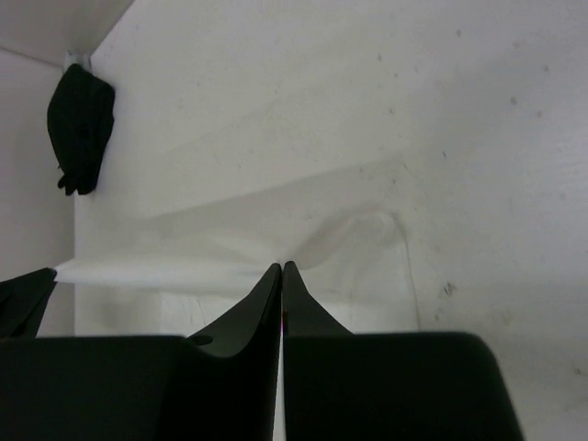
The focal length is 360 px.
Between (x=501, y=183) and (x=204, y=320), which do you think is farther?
(x=204, y=320)

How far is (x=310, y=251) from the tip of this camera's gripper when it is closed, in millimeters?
135

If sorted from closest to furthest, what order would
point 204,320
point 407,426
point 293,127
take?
point 407,426 → point 293,127 → point 204,320

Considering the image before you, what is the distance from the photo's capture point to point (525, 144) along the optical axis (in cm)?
18.5

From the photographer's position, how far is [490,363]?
0.033m

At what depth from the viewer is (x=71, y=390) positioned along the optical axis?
0.102 ft

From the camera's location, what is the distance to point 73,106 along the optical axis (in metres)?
0.589

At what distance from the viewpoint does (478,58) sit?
0.202 meters

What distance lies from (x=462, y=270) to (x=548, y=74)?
0.358 feet

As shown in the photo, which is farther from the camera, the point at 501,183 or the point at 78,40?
the point at 78,40

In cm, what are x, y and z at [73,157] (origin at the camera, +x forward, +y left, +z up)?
(59.1, 36.7, 10.9)

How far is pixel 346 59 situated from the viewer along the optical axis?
26.4 centimetres

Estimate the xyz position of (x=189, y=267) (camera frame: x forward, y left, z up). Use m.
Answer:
(0.362, 0.106, -0.044)

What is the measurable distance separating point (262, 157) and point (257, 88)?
6.6 centimetres

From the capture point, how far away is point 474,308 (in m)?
0.200

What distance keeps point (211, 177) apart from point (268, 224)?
10.2cm

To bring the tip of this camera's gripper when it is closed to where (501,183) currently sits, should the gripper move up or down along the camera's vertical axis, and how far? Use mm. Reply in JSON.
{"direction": "up", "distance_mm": 41}

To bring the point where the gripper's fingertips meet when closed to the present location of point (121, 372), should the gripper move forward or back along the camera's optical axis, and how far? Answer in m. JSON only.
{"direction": "back", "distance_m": 0.117}

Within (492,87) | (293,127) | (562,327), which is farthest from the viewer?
(293,127)

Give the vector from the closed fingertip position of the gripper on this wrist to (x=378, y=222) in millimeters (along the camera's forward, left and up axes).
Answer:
(94, -61, 20)

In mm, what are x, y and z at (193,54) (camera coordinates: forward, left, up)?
(415, 118, 196)

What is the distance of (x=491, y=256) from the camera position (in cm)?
19.4

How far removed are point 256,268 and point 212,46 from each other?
9.71 inches

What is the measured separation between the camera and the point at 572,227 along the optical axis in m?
0.170

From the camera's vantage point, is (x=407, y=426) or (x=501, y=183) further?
(x=501, y=183)

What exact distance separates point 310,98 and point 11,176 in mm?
705

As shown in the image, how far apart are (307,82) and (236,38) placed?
0.120 metres
